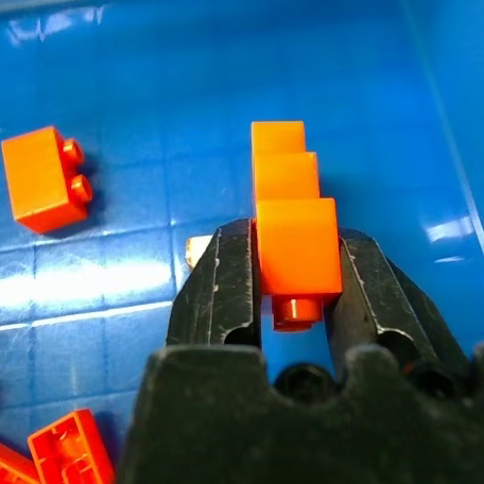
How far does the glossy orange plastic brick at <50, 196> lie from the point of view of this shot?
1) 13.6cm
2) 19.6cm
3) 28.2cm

1)

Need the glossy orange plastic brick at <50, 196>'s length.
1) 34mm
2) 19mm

1)

